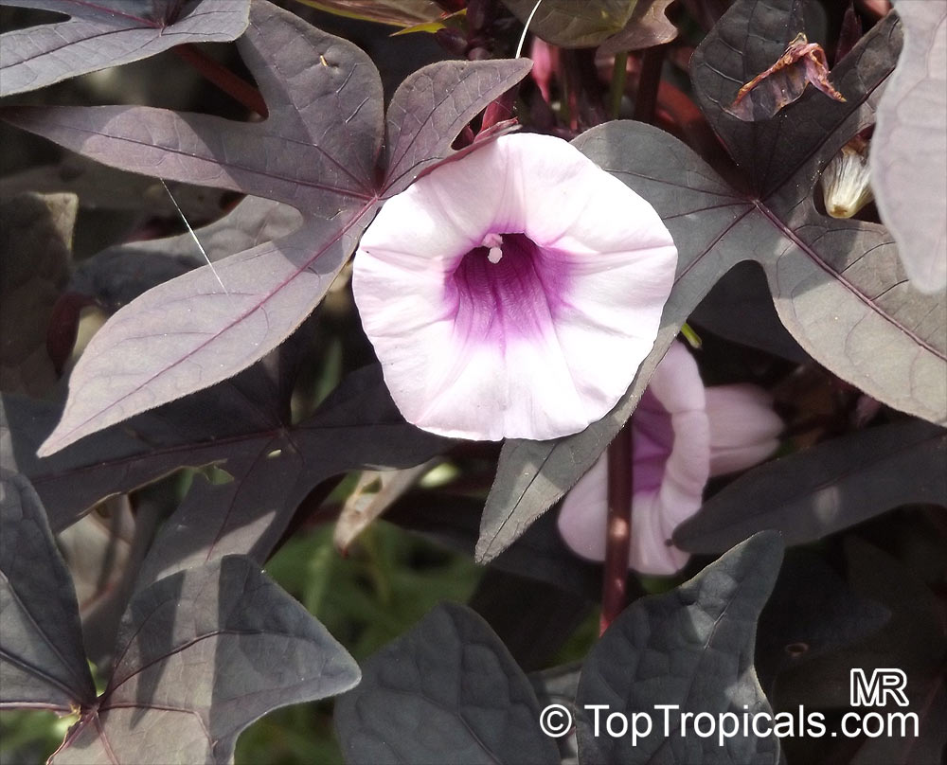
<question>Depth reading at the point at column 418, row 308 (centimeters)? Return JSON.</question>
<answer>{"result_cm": 24.2}</answer>
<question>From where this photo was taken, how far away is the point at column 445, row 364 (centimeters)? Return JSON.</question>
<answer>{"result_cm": 24.5}</answer>
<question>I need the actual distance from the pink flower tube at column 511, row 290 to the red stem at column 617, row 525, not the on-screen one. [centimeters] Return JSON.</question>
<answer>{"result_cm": 5.6}</answer>
